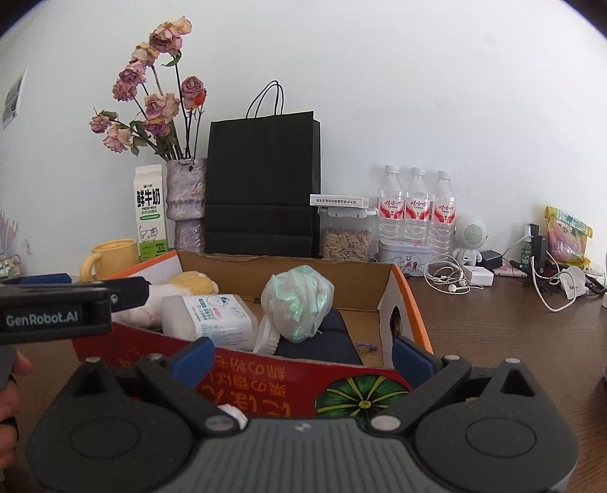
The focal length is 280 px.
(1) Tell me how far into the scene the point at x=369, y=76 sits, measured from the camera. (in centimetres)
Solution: 55.1 cm.
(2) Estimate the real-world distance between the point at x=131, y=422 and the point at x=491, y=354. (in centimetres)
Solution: 34.3 cm.
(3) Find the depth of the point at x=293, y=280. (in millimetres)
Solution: 236 mm.
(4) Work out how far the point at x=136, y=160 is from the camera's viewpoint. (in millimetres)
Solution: 733 mm.
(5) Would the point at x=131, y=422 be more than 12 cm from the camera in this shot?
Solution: No.
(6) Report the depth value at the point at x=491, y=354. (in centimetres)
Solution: 26.8 cm.
